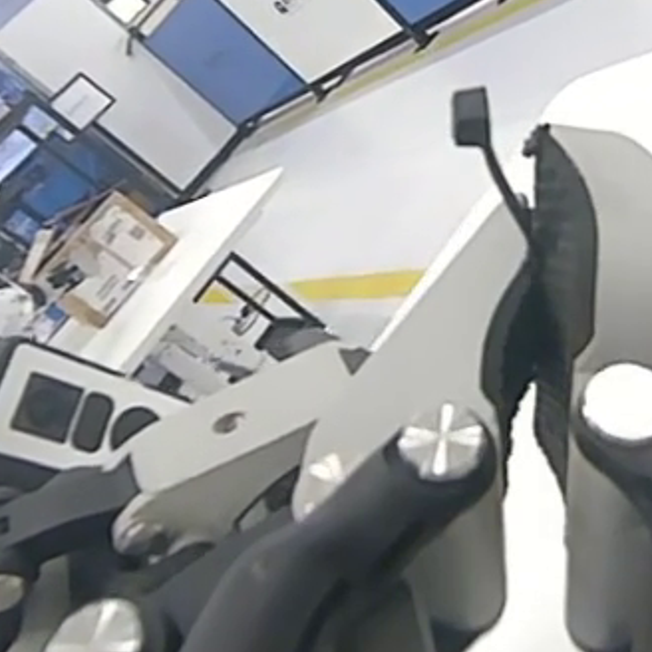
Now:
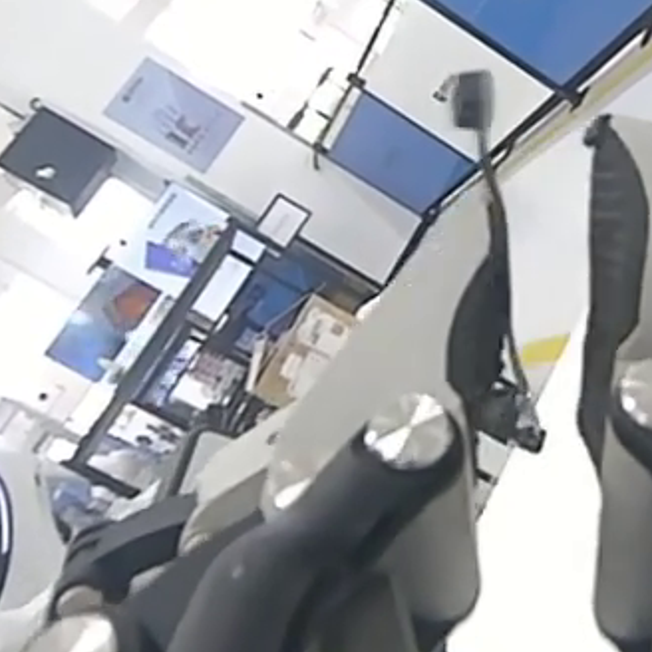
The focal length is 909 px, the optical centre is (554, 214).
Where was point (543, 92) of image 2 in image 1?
[391, 26]
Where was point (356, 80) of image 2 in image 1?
out of view
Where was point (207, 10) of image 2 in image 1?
out of view
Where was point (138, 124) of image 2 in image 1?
out of view
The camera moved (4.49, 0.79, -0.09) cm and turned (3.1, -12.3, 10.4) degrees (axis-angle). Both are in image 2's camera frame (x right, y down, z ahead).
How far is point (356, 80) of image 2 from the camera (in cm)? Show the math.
Same point in image 1: out of view, so can't triangulate
Depth ≈ 448.7 cm
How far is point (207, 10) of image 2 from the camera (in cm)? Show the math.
Same point in image 1: out of view, so can't triangulate
Depth ≈ 574.8 cm
